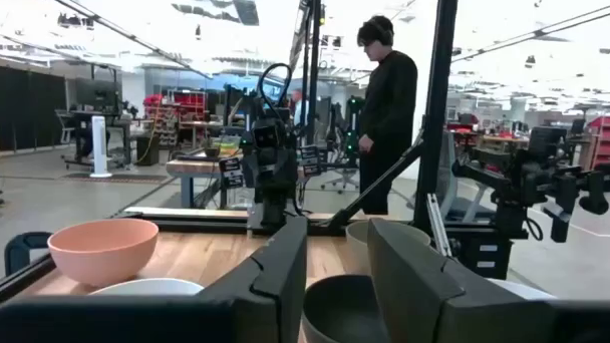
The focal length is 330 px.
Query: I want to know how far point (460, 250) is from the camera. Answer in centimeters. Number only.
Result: 79.0
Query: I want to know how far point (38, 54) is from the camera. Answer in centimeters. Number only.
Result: 506.9
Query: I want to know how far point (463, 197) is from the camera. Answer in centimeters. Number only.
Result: 270.5
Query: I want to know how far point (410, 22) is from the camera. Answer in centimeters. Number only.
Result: 450.4
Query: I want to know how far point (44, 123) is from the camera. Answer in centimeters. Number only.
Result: 513.3
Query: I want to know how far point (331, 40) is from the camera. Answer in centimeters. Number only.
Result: 481.4
